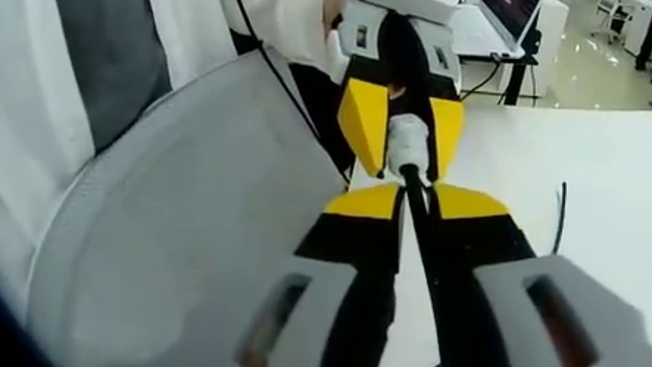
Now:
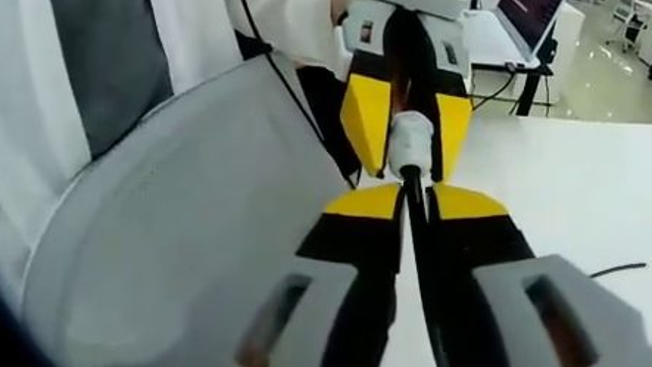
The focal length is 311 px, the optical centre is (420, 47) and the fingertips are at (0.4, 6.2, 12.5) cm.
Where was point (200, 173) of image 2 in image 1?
[200, 166]
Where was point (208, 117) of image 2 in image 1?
[206, 111]
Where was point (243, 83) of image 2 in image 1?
[238, 78]
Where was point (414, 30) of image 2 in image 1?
[406, 34]
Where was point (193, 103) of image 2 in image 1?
[191, 98]
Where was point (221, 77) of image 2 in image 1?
[216, 71]
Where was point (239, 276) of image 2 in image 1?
[240, 270]
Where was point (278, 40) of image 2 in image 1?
[271, 38]
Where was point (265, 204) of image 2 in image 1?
[263, 197]
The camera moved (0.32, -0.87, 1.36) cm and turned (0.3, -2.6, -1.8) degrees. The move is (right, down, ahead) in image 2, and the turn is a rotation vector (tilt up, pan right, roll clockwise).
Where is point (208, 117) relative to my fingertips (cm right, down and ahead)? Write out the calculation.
In image 1: (206, 111)
Lens distortion: large, but it has little effect on this depth
With the camera's turn undone = (206, 111) rotated by (-0.3, 2.6, 1.8) degrees = (224, 104)
Shift in x = 224 - 208 = 16 px
Pixels from centre = 224 - 420 = -196 px
Depth = (focal length × move right - pixels from centre × move ahead) / shift = (311 × 0.32 - (-196) × 1.36) / 16 = (99.52 - (-266.56)) / 16 = 366.08 / 16 = 22.9 cm
Right of the camera ≈ -19.3 cm
Down from the camera ≈ 6.3 cm
From the fingertips = (right, down, depth) - fingertips = (-19.3, 6.3, 22.9) - (0.4, 6.2, 12.5) = (-19.7, 0.1, 10.4) cm
Between the fingers? no
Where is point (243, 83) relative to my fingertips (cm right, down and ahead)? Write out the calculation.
In image 1: (238, 78)
Lens distortion: too large to triangulate
Estimated depth ≈ 27.6 cm
Right of the camera ≈ -17.9 cm
Down from the camera ≈ 3.6 cm
From the fingertips = (right, down, depth) - fingertips = (-17.9, 3.6, 27.6) - (0.4, 6.2, 12.5) = (-18.3, -2.6, 15.1) cm
Between the fingers? no
